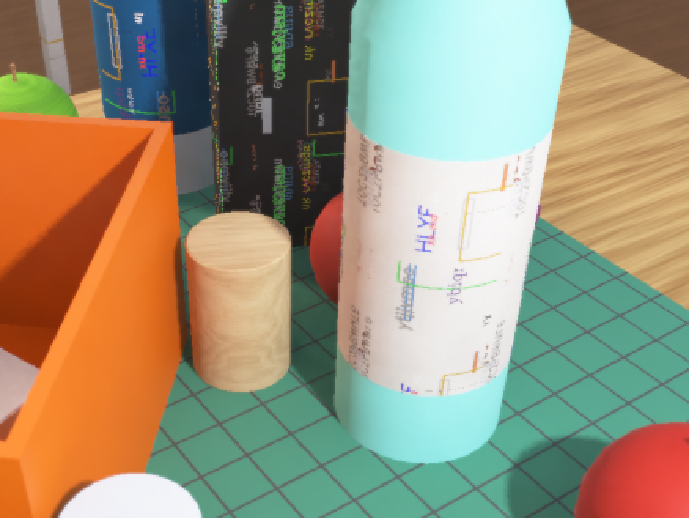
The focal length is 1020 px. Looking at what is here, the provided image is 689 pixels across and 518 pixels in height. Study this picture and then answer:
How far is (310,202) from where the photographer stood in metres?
0.562

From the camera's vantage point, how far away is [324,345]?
1.667ft

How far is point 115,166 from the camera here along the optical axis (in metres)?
0.448

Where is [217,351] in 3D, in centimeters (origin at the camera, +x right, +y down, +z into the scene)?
(-5.8, 4.2, 46.4)

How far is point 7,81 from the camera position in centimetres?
60.1

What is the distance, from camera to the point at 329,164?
0.551 metres

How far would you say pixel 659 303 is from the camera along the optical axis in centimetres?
54.7

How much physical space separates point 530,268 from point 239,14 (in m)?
0.208

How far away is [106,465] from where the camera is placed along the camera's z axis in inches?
14.55

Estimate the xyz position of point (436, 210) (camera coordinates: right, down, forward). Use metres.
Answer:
(0.033, -0.017, 0.371)

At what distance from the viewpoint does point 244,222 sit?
1.530 ft

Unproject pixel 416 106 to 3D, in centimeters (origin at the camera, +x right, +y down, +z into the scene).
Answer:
(2.4, -5.1, 35.1)

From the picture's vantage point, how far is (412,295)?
1.293 ft

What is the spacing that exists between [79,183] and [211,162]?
0.172 m
